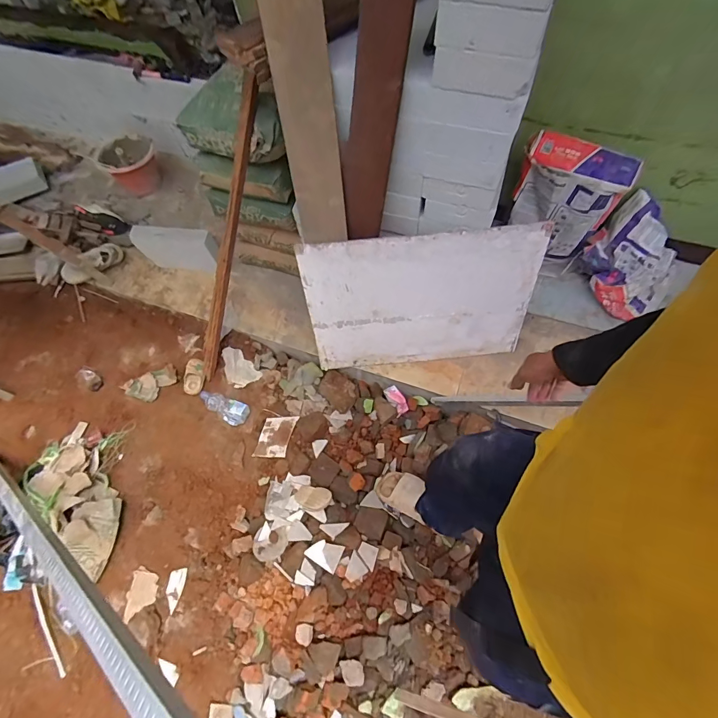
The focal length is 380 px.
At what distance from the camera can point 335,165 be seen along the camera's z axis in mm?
1003

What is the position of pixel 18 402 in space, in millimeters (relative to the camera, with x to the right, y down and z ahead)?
(-1406, 181, 1554)

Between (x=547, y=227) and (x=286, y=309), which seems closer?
(x=547, y=227)

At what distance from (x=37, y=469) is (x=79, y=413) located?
0.254 meters

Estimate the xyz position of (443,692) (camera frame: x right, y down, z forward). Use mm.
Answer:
(245, 976, 1098)

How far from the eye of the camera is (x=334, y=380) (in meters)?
1.585

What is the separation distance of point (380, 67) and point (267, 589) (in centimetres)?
150.9

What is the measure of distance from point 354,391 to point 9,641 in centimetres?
138.2

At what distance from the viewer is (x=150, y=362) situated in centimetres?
163.9

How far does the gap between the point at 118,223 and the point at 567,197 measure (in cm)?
205.5

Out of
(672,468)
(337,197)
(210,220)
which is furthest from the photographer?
(210,220)

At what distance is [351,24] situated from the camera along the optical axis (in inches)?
33.85

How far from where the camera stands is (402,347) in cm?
149.0

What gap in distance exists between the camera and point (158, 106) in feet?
6.121

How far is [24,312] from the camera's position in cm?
182.1

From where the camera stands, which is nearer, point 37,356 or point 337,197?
point 337,197

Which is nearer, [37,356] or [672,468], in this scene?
[672,468]

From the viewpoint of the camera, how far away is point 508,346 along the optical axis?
1528 millimetres

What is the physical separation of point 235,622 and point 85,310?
4.925ft

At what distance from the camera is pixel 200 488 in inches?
55.45

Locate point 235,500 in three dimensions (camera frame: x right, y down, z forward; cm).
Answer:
(-45.5, 52.1, 138.3)

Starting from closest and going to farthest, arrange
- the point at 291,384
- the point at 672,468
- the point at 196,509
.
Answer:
the point at 672,468, the point at 196,509, the point at 291,384

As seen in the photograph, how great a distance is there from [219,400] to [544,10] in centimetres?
147.4
